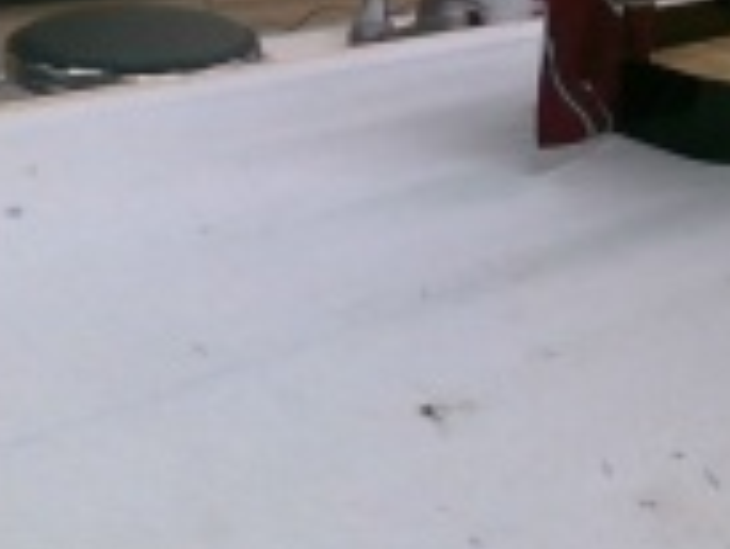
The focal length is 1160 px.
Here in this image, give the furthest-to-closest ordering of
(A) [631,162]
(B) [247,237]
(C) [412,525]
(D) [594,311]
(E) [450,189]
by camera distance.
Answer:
(A) [631,162] > (E) [450,189] > (B) [247,237] > (D) [594,311] > (C) [412,525]

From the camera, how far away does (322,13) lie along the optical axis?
10.428ft

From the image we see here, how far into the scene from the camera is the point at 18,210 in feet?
1.110

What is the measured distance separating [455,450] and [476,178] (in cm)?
16.2

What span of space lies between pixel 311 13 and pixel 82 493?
3.042 m

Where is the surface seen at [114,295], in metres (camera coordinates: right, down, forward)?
(-0.064, 0.005, 0.292)

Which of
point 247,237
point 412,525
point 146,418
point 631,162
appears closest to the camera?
point 412,525

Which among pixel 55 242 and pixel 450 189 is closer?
pixel 55 242

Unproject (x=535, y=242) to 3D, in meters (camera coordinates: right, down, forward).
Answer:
(0.049, -0.010, 0.339)

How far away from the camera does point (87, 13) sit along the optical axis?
4.865 feet

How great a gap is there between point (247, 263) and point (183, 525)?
0.114 m

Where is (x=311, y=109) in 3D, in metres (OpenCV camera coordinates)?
(-0.021, -0.064, 0.442)

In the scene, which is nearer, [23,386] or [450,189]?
[23,386]

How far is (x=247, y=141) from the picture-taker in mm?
405

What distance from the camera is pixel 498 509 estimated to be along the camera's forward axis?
22.3 cm

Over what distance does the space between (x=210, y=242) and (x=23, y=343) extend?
7.2 cm

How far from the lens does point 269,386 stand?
25.7 centimetres

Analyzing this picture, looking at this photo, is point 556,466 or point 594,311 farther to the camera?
point 594,311

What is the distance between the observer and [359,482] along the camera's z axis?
228mm

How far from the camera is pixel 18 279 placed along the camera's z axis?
0.975 feet

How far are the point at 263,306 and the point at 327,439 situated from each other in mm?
62

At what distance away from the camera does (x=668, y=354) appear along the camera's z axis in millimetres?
283

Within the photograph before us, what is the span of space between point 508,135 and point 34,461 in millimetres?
250
